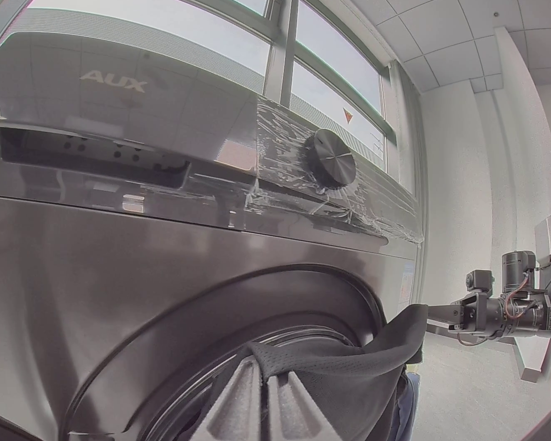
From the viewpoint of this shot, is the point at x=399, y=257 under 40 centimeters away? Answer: Yep
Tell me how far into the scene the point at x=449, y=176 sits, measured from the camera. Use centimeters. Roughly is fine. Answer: 191 centimeters
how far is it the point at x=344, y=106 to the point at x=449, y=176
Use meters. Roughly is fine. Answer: 1.36 meters
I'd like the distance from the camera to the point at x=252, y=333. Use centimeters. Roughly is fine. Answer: 17 centimeters
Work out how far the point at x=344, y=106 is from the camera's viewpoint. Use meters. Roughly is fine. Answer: 1.60 meters
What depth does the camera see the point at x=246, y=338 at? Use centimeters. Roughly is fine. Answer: 16 centimeters
